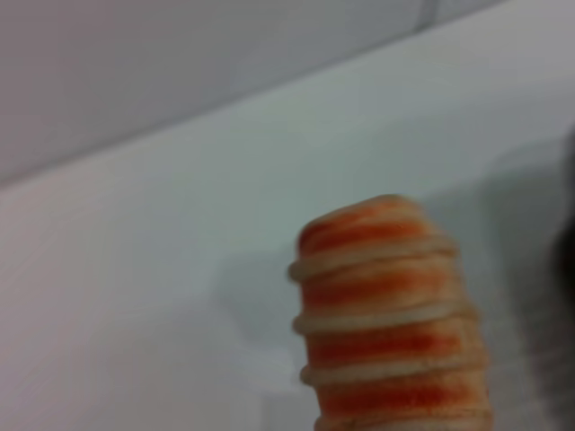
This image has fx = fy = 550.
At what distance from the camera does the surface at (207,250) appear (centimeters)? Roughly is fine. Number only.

33

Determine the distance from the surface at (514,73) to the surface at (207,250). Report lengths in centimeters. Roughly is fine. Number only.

24

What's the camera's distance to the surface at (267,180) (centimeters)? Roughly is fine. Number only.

35

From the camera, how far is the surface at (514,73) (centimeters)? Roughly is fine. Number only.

37

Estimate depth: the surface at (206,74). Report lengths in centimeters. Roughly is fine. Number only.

35

